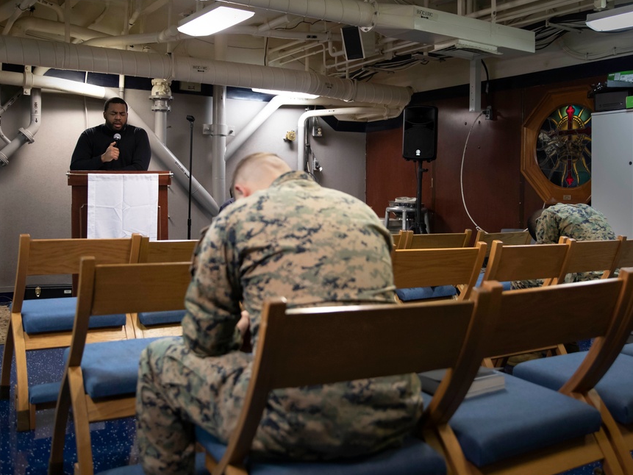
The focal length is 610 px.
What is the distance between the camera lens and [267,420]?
115 cm

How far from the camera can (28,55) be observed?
5.38 m

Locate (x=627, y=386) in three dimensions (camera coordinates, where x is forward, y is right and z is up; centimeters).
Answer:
(169, 85, -41)

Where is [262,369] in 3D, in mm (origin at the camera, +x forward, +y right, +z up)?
(1008, -89, -218)

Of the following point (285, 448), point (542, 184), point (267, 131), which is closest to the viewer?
point (285, 448)

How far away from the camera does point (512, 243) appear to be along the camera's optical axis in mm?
4522

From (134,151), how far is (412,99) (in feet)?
14.3

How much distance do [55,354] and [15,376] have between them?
1.64 ft

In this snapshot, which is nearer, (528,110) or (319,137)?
(528,110)

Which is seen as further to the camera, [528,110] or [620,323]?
[528,110]

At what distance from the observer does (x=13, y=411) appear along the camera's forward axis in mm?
2695

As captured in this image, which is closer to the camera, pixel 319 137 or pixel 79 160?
pixel 79 160

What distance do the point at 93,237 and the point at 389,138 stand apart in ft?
17.5

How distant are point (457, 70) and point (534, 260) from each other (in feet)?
17.9

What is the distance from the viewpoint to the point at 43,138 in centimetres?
666

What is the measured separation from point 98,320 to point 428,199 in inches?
238

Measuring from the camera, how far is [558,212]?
3676mm

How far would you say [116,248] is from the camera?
2432 millimetres

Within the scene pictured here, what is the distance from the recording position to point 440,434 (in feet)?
4.38

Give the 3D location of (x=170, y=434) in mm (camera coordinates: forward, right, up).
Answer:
(1385, -332, -448)

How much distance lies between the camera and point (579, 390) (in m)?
1.62

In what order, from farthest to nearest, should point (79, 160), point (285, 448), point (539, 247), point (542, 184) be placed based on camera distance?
point (542, 184)
point (79, 160)
point (539, 247)
point (285, 448)

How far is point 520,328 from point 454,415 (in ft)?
0.86
